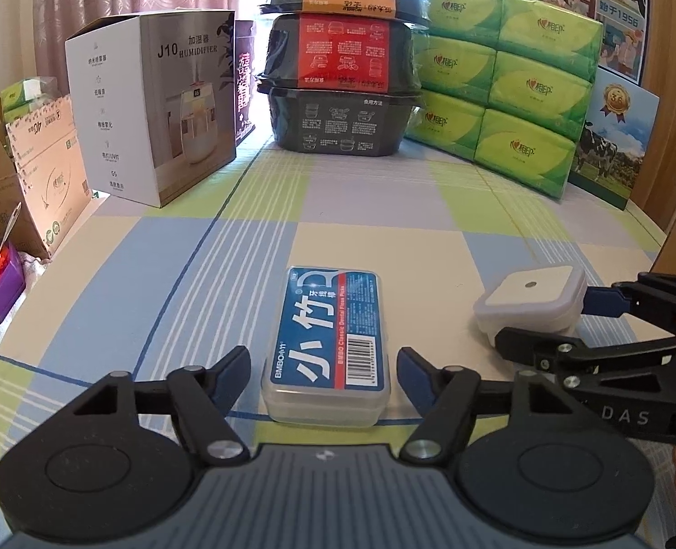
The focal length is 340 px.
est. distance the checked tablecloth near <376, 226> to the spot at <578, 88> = 30.9 centimetres.
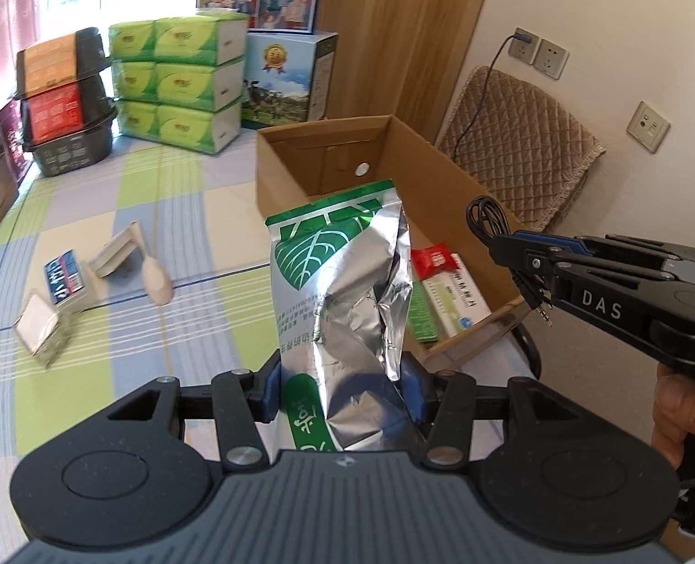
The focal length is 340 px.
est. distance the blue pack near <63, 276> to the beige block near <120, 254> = 8.7 centimetres.
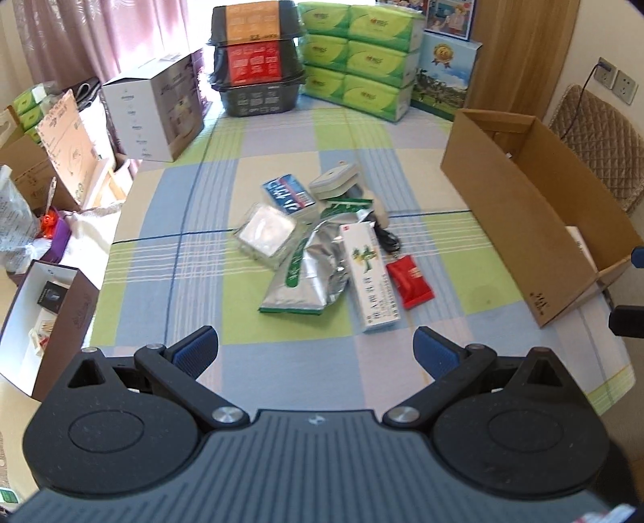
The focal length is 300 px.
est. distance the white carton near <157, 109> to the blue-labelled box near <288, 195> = 28.1 centimetres.
